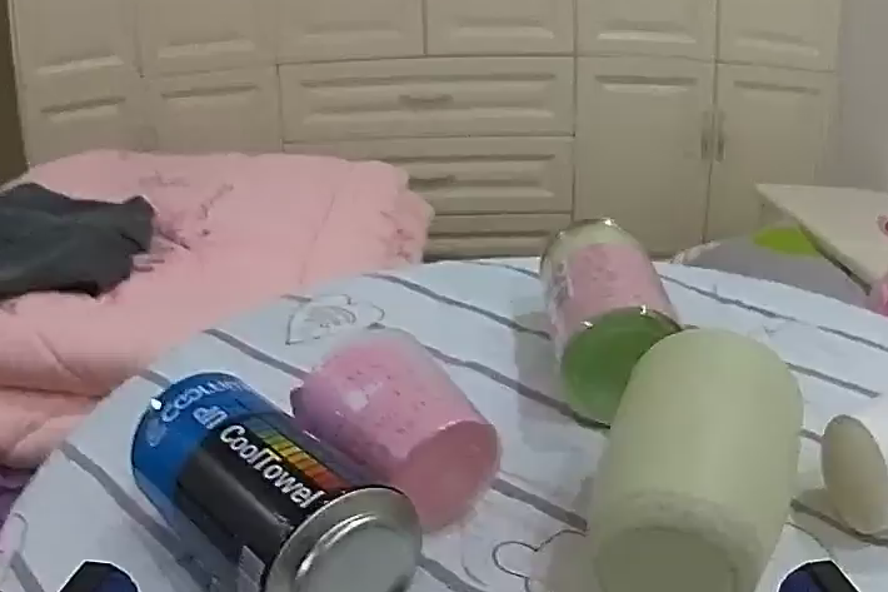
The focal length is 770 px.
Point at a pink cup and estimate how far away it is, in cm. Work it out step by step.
Position in the image: (395, 432)
Edge pixels: (325, 355), (486, 489)
Size in pixels = √((486 − 325)² + (489 − 355)²) = 209 px
Physical size ≈ 8.6 cm
Depth = focal length × physical size / size in pixels = 770 × 8.6 / 209 = 31.7 cm
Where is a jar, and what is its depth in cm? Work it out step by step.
Position in the image: (602, 319)
Edge pixels: (550, 332), (671, 307)
Size in pixels = √((671 − 550)² + (332 − 307)²) = 124 px
Physical size ≈ 6.0 cm
Depth = focal length × physical size / size in pixels = 770 × 6.0 / 124 = 37.3 cm
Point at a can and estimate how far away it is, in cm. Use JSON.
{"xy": [270, 513], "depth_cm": 22.9}
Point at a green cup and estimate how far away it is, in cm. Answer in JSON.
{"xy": [696, 488], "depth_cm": 23.2}
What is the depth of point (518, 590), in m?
0.272
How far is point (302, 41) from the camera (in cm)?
190.4
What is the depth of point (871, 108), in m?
1.784
